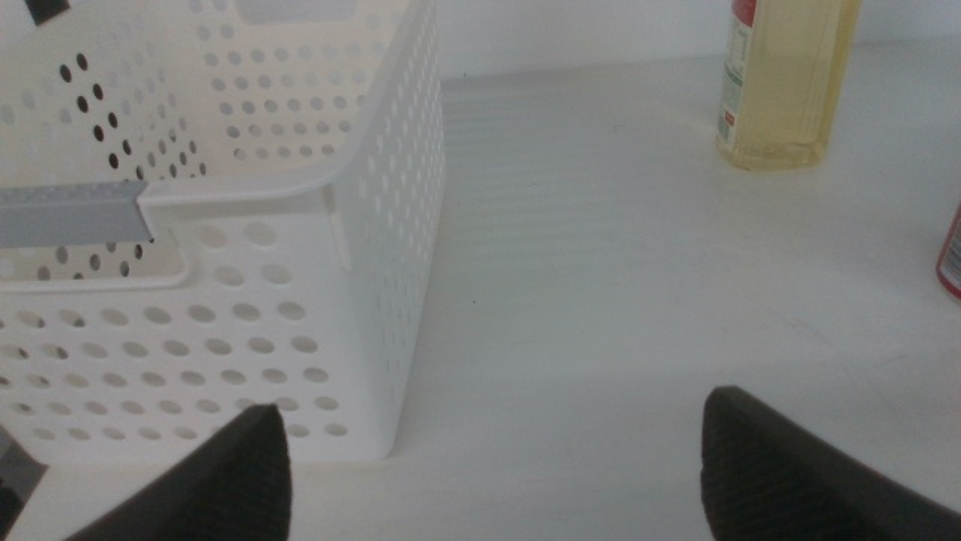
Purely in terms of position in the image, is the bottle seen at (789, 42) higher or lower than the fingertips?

higher

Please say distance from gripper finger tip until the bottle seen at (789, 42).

0.347 meters

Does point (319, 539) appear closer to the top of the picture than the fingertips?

no

